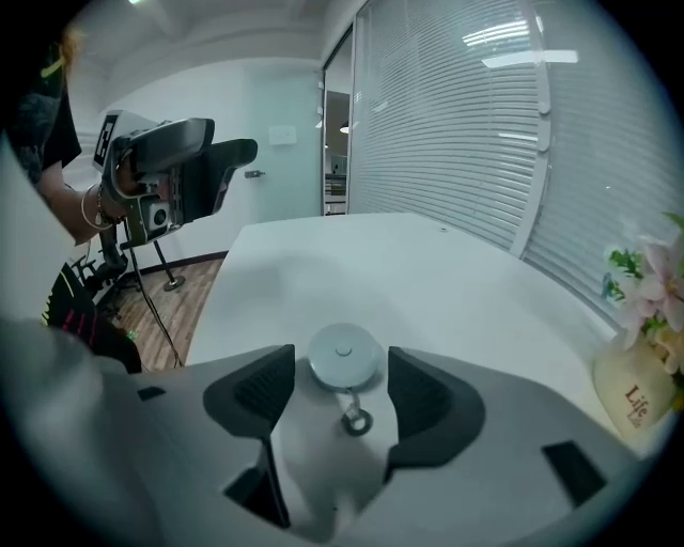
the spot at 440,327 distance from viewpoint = 5.2 inches
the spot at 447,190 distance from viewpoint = 17.9 inches
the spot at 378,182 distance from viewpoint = 30.4 inches
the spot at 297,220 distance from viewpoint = 16.5 inches
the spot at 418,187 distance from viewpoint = 22.0 inches
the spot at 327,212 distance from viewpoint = 79.4 inches
